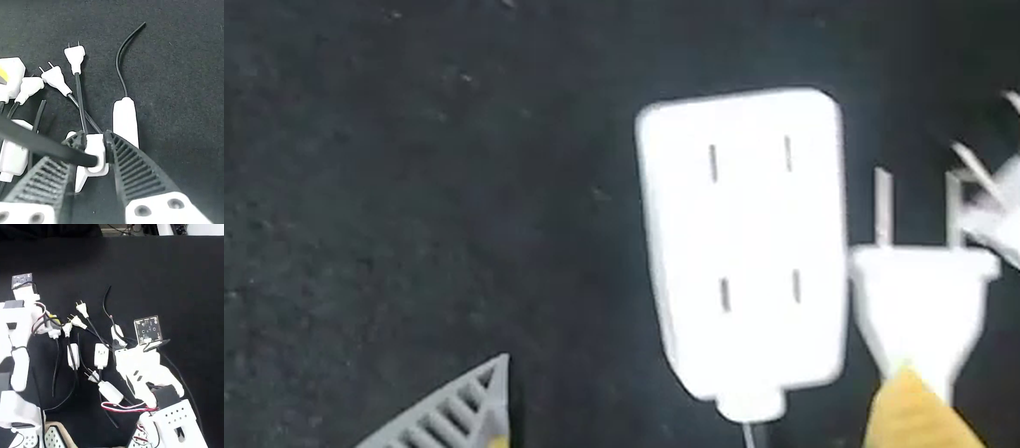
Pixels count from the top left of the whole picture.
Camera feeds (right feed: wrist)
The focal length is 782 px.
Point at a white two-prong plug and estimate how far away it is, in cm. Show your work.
Pixel: (923, 301)
Opposite edges: (850, 265), (985, 307)
Span in the image = √((985 − 850)² + (307 − 265)²) = 141 px
Physical span ≈ 2.4 cm
Depth = focal length × physical span ÷ span in the image = 782 × 2.4 ÷ 141 = 13.3 cm
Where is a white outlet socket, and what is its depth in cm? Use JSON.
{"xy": [741, 242], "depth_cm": 12.8}
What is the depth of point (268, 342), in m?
0.148
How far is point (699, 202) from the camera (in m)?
0.126
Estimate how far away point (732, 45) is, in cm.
13.5
